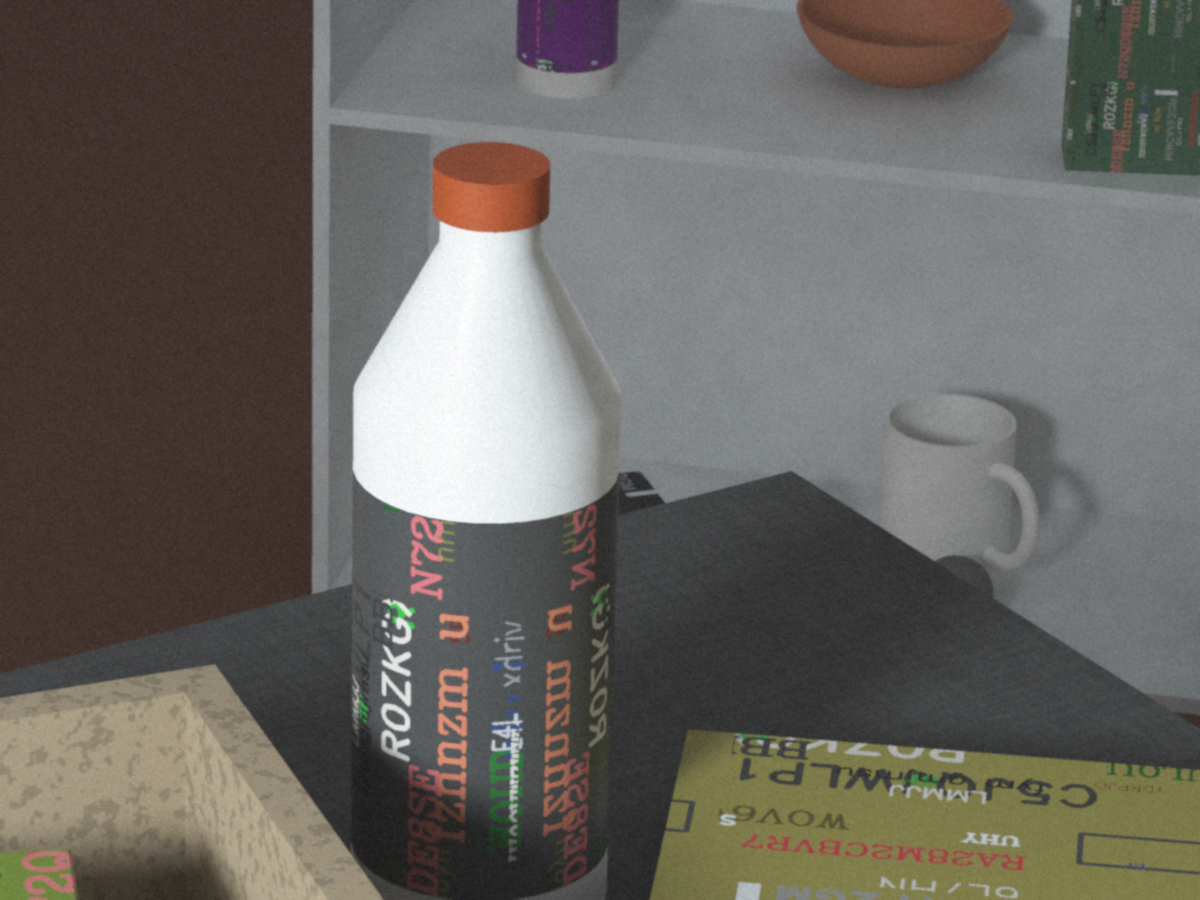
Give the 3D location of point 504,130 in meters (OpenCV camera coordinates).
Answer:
(-0.053, -0.176, 2.697)

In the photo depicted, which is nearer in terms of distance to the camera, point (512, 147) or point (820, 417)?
point (512, 147)

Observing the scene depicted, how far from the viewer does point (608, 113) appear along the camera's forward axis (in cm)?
271.8

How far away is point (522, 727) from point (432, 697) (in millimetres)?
25

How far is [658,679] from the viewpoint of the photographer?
1.45 metres

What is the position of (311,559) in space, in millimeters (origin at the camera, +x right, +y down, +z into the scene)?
(-171, 65, 2900)

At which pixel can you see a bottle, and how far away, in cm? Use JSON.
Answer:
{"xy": [484, 562], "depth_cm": 125.5}

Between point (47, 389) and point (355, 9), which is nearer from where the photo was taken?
point (355, 9)

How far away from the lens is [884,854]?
1.31m

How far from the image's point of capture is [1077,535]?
293.6cm

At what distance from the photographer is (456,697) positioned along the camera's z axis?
1.27 metres

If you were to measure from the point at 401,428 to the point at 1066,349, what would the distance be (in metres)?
1.71

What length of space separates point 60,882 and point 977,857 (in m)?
0.26

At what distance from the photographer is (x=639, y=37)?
2.83m

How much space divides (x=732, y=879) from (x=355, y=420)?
158 millimetres

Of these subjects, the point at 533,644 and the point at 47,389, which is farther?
the point at 47,389

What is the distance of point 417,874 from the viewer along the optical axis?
1297 mm

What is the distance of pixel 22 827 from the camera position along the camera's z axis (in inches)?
49.93
